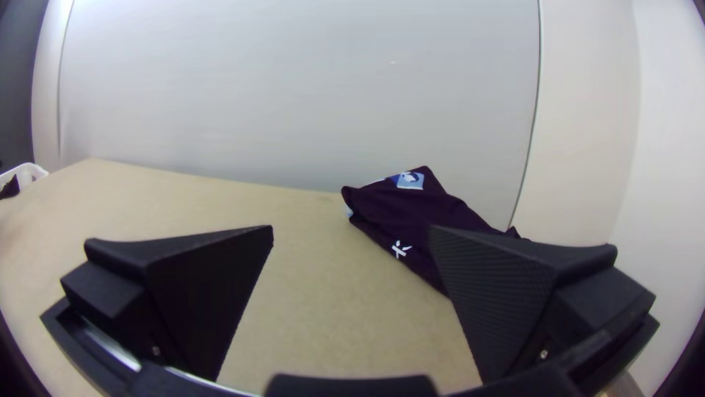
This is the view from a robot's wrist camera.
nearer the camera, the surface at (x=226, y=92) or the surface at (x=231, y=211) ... surface at (x=231, y=211)
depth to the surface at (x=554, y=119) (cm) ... 56.7
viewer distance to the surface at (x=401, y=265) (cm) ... 33.1
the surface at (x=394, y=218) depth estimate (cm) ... 36.6
